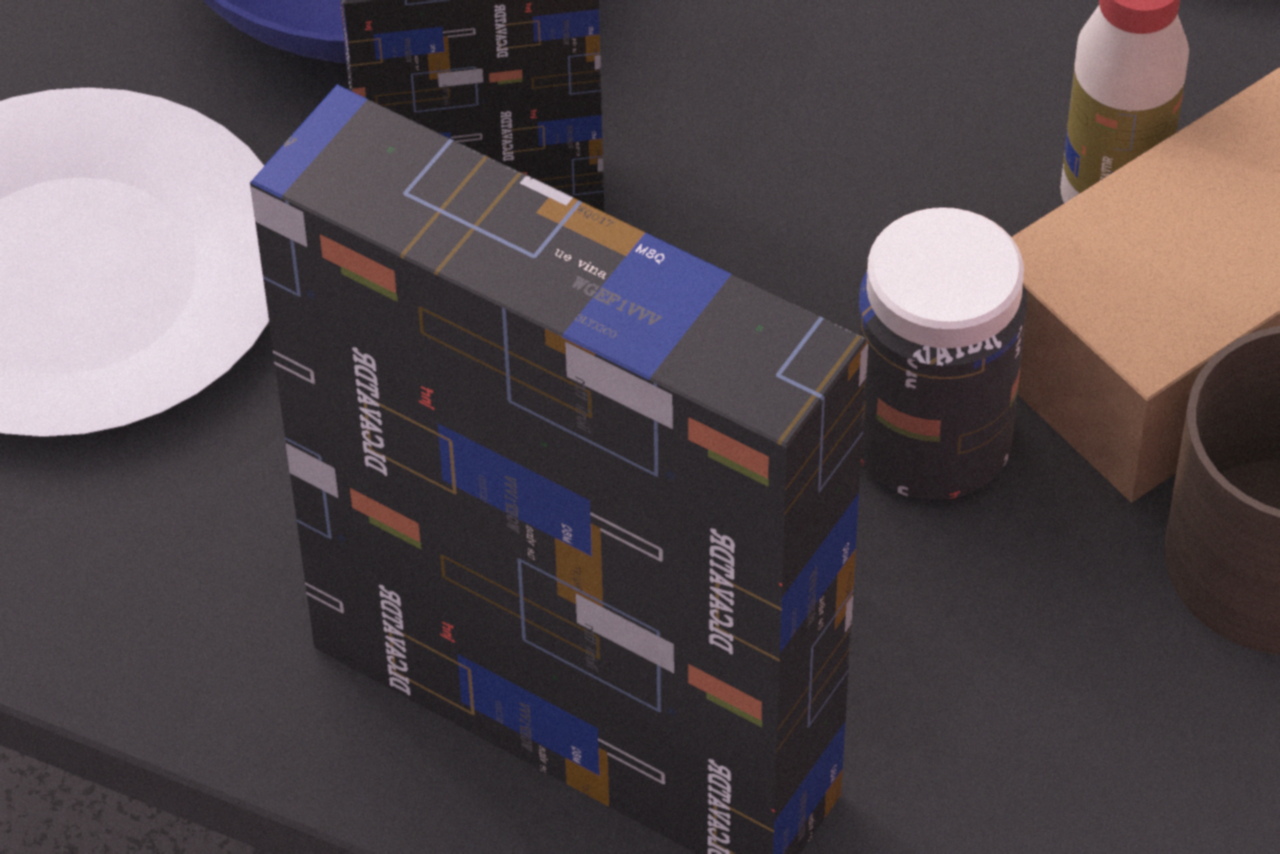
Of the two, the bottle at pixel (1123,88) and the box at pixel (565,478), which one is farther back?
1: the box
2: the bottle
2
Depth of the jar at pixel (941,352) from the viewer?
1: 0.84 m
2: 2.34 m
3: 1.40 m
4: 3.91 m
3
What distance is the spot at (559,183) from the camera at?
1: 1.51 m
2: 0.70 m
1
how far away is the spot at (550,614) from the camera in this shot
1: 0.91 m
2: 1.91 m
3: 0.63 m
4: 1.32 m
4
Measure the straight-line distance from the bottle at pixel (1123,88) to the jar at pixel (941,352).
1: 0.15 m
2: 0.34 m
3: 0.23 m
1
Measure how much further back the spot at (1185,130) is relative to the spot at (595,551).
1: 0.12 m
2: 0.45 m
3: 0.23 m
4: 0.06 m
3
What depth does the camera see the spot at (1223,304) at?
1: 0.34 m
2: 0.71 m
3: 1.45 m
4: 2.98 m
3
